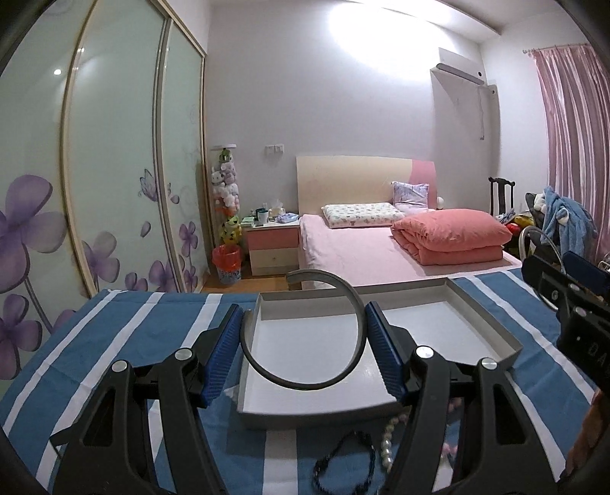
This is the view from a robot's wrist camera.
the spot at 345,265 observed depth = 4.1 ft
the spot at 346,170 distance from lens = 7.0 ft
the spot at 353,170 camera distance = 7.0 ft
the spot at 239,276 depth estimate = 6.6 ft
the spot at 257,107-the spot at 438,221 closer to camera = the spot at 438,221
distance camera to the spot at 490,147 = 7.2 ft
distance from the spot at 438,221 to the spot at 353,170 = 3.7 ft
